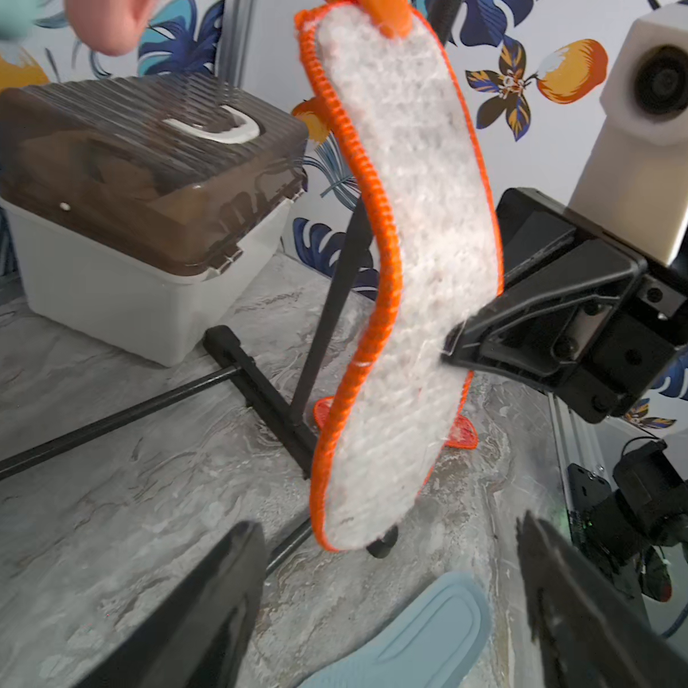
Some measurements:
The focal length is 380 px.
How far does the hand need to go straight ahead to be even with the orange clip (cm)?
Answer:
7.2 cm.
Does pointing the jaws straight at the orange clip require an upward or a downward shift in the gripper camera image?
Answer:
Up.
